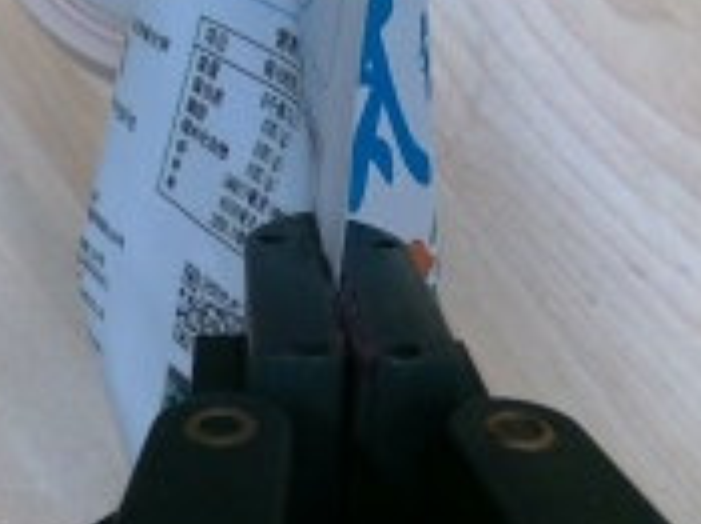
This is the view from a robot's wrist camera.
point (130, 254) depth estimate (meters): 0.148
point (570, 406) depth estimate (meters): 0.266
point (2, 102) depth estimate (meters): 0.244
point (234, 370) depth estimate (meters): 0.092
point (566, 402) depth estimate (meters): 0.266
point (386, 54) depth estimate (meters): 0.128
